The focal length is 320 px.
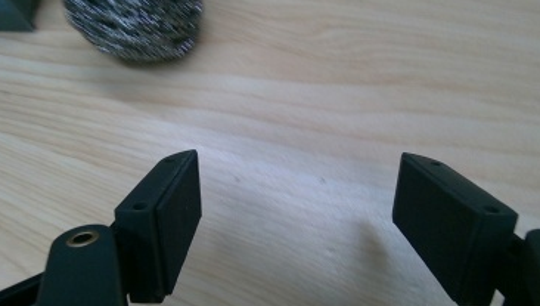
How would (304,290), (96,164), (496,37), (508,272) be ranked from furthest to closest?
(496,37) → (96,164) → (304,290) → (508,272)

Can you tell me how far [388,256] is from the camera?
11.4 cm

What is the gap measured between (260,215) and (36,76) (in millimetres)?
129

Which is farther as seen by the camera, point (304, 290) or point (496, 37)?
point (496, 37)

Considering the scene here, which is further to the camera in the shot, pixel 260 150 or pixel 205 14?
pixel 205 14

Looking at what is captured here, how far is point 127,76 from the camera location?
15.4cm

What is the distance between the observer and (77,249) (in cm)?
6.0

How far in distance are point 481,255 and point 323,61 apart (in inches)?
4.50

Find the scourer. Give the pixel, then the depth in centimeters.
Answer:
[135,18], 13.0 centimeters

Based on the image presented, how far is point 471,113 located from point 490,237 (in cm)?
9.7

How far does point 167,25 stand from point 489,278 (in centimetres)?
14.0

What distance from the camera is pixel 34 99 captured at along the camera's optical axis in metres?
0.15

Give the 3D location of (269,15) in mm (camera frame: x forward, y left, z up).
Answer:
(174, 0, 74)

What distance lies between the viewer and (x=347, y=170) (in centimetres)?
13.1

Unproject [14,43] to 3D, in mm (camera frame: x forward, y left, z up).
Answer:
(166, 132, 56)

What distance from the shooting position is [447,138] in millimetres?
138

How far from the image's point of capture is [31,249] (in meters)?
0.12

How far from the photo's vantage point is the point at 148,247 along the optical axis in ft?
0.22
